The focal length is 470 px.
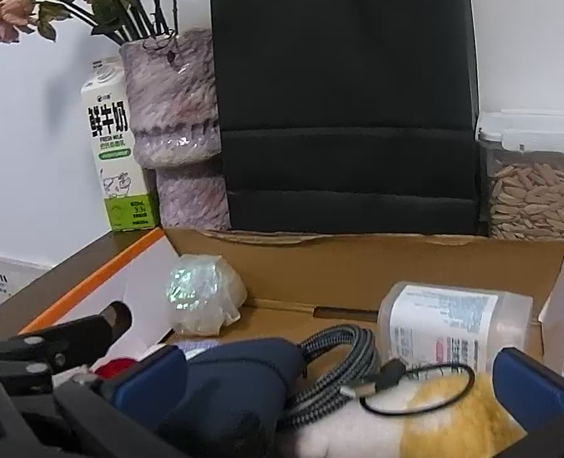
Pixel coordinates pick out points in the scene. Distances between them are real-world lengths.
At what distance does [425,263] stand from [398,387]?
13.2 cm

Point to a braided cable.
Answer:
(345, 368)

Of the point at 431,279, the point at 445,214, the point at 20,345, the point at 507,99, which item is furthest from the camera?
the point at 507,99

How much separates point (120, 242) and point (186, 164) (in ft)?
0.513

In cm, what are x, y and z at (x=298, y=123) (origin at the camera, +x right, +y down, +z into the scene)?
(1.5, -10.1, 44.8)

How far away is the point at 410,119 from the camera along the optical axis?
1.287ft

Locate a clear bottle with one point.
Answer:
(448, 325)

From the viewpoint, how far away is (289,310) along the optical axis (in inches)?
15.13

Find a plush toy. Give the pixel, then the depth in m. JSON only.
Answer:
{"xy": [404, 441], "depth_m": 0.187}

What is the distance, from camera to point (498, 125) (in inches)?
14.93

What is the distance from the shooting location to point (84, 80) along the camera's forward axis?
70.8 centimetres

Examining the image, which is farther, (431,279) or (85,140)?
(85,140)

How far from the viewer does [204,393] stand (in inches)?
7.10

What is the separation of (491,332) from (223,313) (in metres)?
0.196

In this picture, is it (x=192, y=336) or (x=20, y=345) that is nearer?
(x=20, y=345)

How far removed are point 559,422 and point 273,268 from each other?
318 millimetres

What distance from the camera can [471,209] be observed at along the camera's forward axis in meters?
0.396

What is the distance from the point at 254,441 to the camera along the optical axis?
152 mm

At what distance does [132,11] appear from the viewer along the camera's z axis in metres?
0.457

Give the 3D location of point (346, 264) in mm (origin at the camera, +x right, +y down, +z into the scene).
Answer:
(48, 27, 349)

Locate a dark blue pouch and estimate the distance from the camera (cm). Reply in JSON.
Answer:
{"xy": [239, 389], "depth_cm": 18.3}
